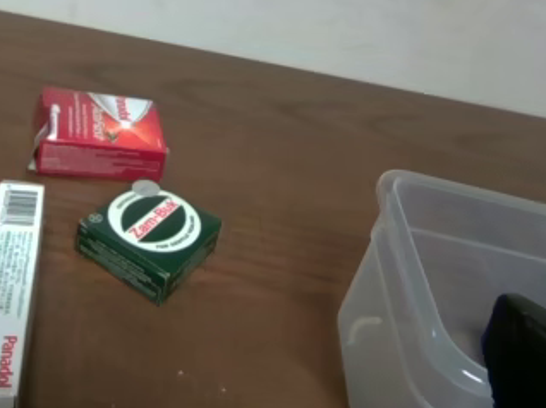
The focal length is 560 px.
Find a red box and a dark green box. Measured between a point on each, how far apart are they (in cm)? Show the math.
Red box: at (98, 131), depth ≈ 38.5 cm
Dark green box: at (148, 237), depth ≈ 31.9 cm
Difference across the image ≈ 7.4 cm
Depth difference = 38.5 − 31.9 = 6.6 cm
Distance = √(difference across the image² + depth difference²) = √(7.4² + 6.6²) = 9.9 cm
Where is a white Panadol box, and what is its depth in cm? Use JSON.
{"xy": [0, 307], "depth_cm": 22.6}
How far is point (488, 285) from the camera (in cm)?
33.7
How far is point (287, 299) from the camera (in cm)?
34.1
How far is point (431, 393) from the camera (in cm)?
22.3
